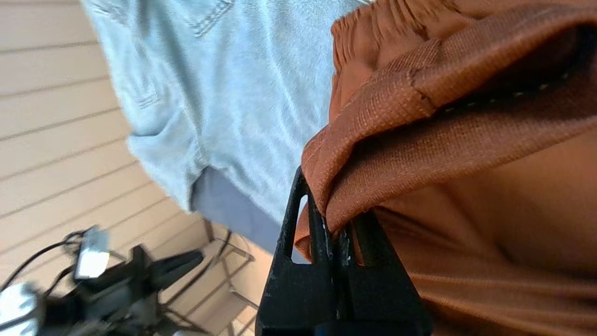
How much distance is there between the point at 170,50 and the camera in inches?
15.20

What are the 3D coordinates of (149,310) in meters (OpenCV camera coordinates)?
(-0.205, 0.192, 0.405)

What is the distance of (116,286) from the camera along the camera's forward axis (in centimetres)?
38.0

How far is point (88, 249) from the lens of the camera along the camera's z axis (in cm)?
35.9

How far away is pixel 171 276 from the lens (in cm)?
41.2

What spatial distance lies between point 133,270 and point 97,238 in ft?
0.218

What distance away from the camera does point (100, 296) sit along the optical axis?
376 mm

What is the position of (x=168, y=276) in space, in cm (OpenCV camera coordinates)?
(-18.1, 14.8, 41.0)

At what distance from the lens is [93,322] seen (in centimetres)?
38.1

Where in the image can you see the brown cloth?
(466, 140)

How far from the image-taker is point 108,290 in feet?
1.240

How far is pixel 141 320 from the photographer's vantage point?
406 mm
